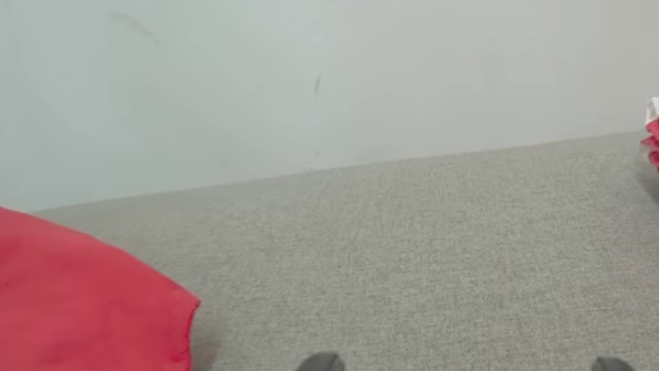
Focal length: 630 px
real distance the spot at pixel (0, 23) to the spot at pixel (297, 298): 0.55 metres
the spot at pixel (307, 143) depth estimate: 0.72 metres
distance from camera to the spot at pixel (139, 28): 0.69 metres
camera range to the spot at pixel (107, 91): 0.72 metres
the spot at pixel (511, 321) to the spot at pixel (107, 91) dist: 0.58 metres
the spot at pixel (0, 23) depth estimate: 0.70 metres
